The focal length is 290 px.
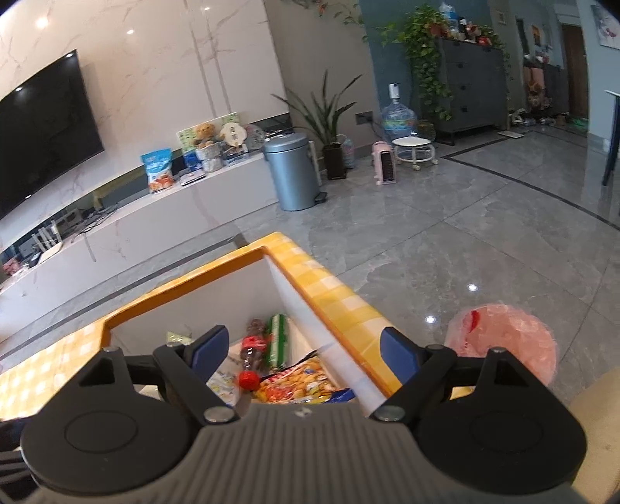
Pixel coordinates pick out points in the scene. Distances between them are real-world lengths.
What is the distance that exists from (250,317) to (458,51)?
266.5cm

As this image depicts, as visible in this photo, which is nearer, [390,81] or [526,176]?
[526,176]

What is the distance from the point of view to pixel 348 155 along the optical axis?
6.340 feet

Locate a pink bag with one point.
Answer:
[503, 341]

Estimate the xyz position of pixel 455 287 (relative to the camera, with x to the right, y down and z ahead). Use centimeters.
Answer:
(50.6, 9.0, 89.4)

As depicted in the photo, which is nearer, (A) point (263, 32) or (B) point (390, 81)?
(A) point (263, 32)

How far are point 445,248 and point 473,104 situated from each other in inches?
75.61

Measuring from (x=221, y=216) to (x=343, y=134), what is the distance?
3.607 feet

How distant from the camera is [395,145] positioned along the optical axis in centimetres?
177.1

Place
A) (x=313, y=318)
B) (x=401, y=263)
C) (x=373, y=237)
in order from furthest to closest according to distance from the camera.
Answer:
(x=373, y=237)
(x=401, y=263)
(x=313, y=318)

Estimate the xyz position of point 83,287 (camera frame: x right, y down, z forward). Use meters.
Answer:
(-1.337, 0.156, 1.381)

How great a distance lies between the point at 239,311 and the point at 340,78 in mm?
2025

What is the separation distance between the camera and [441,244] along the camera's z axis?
3.598ft

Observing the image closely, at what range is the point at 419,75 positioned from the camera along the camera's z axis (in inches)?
75.04

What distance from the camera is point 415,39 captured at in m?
1.684

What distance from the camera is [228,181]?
1.561m

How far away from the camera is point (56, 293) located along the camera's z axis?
129.6 centimetres

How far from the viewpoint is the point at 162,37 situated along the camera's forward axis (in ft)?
3.893
